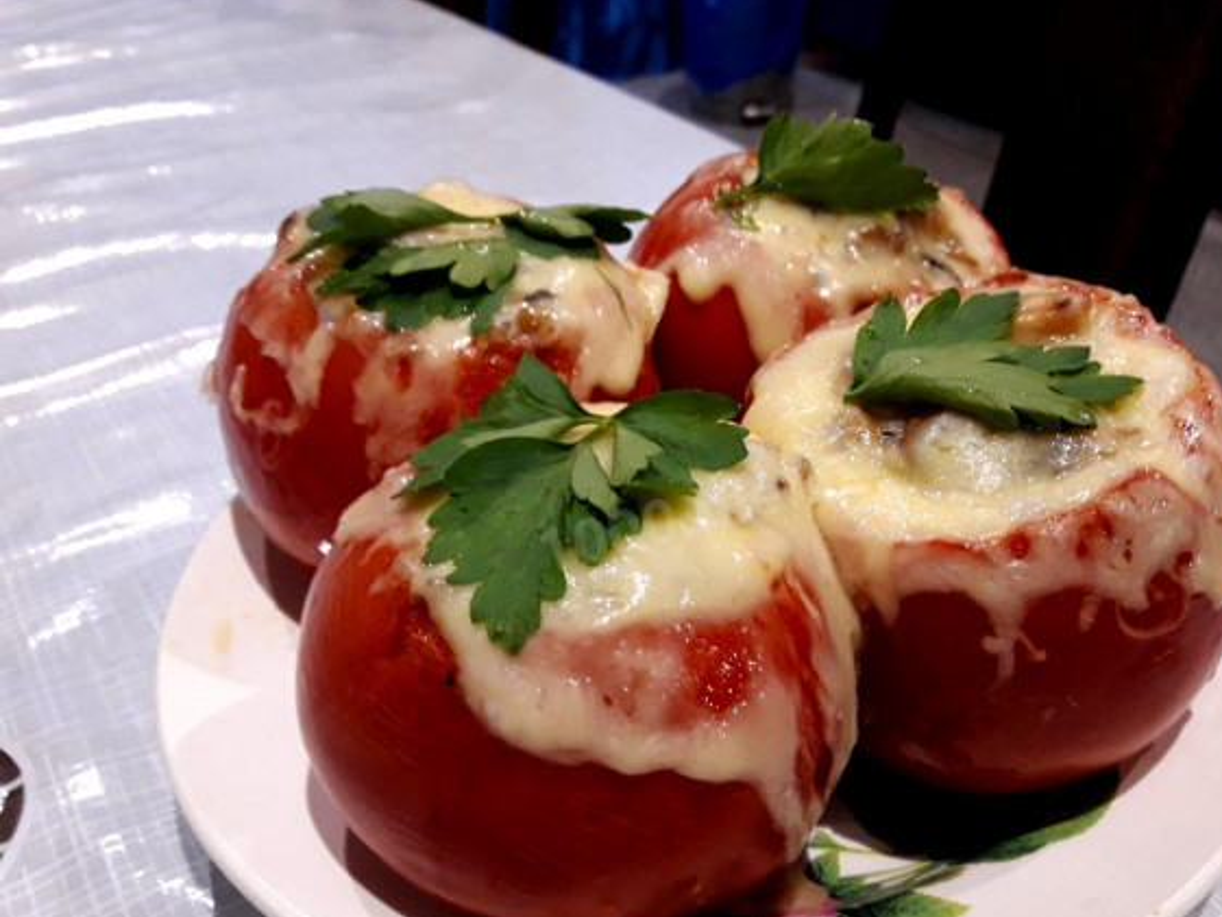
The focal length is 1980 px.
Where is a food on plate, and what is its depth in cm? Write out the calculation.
Location: (582, 663)
Edges: (312, 750), (835, 580)
Apparent size = √((835 - 312)² + (750 - 580)²) = 550 px
True size ≈ 7.4 cm
Distance from the camera = focal length × true size / apparent size = 1980 × 7.4 / 550 = 26.6 cm
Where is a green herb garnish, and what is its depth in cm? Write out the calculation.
Location: (447, 262)
Edges: (290, 258), (630, 236)
Apparent size = √((630 - 290)² + (258 - 236)²) = 341 px
True size ≈ 5.6 cm
Distance from the camera = focal length × true size / apparent size = 1980 × 5.6 / 341 = 32.5 cm
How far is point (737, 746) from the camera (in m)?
0.263
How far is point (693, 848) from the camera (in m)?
0.266
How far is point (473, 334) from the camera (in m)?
0.319
